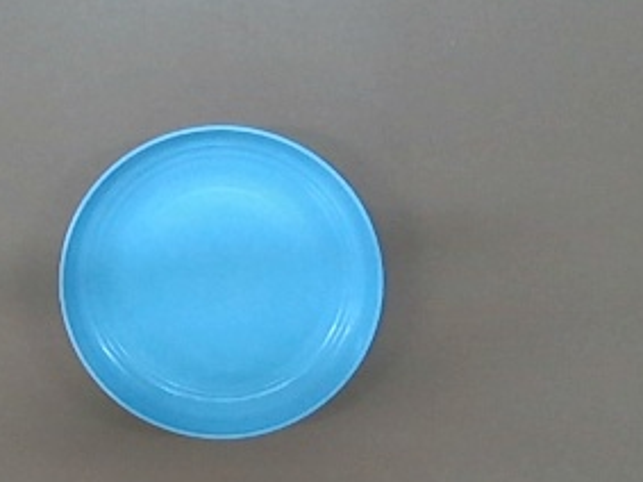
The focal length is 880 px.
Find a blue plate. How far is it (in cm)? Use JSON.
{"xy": [219, 262], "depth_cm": 55.1}
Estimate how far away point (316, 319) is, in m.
0.556
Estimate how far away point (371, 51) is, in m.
0.520
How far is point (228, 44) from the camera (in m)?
0.521
